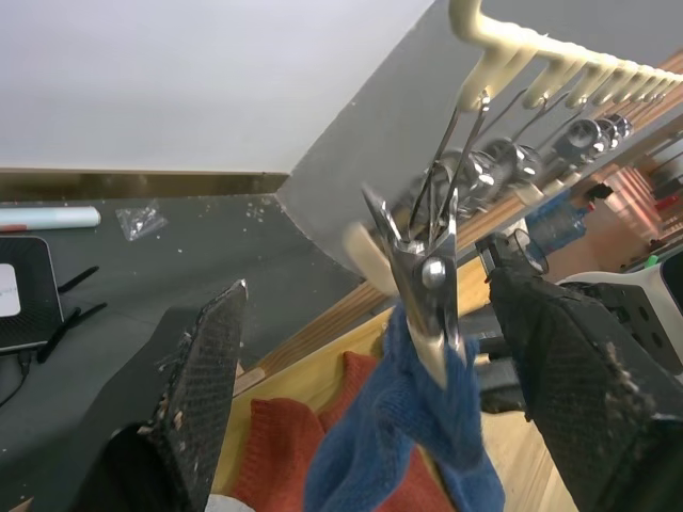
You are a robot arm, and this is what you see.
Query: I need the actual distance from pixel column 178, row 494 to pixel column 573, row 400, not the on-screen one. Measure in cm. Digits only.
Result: 6.6
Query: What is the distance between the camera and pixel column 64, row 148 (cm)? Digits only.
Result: 82.4
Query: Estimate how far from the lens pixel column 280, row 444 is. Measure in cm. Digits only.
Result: 26.0
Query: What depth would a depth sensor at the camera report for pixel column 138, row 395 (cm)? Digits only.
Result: 6.1
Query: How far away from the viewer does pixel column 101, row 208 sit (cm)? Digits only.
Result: 94.8
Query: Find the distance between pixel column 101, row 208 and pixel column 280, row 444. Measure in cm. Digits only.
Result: 87.6
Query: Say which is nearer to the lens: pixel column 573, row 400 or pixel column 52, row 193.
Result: pixel column 573, row 400
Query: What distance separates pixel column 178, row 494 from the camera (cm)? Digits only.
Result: 6.4
